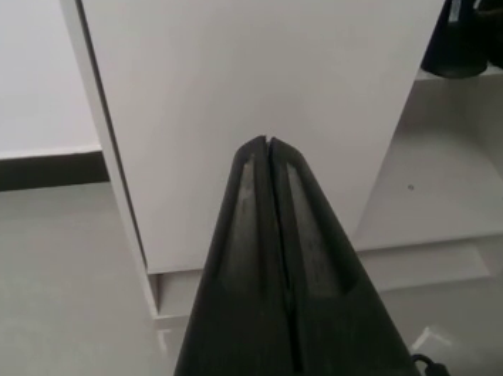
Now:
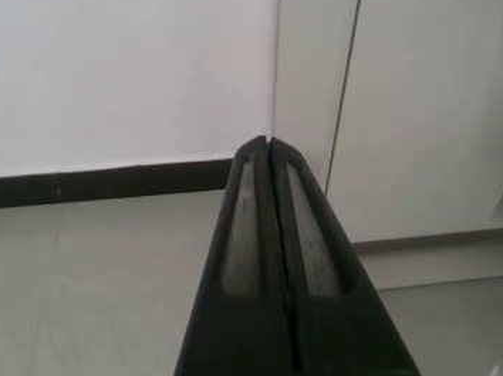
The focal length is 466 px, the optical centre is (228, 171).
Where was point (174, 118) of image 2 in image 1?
[12, 109]
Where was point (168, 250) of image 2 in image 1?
[16, 256]
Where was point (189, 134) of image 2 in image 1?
[36, 126]
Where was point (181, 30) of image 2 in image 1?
out of view
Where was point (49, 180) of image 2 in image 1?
out of view
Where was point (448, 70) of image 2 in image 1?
[224, 89]
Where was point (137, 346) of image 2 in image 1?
out of view
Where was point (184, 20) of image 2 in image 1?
out of view
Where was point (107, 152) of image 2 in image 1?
out of view
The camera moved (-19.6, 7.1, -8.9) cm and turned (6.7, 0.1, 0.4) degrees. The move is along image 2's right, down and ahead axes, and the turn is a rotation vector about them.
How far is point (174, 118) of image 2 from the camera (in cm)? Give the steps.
Same point in image 1: (12, 109)
Lens distortion: small
Corrected for the turn = (12, 109) rotated by (-6.7, -0.1, -0.4) degrees = (13, 165)
Parallax in x = 13 − 174 = -161 px
Pixels from centre = 13 − 228 = -215 px
Depth = (focal length × move right − pixels from centre × move ahead) ÷ parallax = (466 × (-19.6) − (-215) × (-8.9)) ÷ (-161) = (-9133.6 − 1913.5) ÷ (-161) = -11047.1 ÷ (-161) = 68.6 cm
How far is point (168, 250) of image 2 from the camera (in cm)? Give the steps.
Same point in image 1: (16, 256)
Lens distortion: small
Corrected for the turn = (16, 256) rotated by (-6.7, -0.1, -0.4) degrees = (10, 315)
Parallax in x = 10 − 168 = -158 px
Pixels from centre = 10 − 228 = -218 px
Depth = (focal length × move right − pixels from centre × move ahead) ÷ parallax = (466 × (-19.6) − (-218) × (-8.9)) ÷ (-158) = (-9133.6 − 1940.2) ÷ (-158) = -11073.8 ÷ (-158) = 70.1 cm
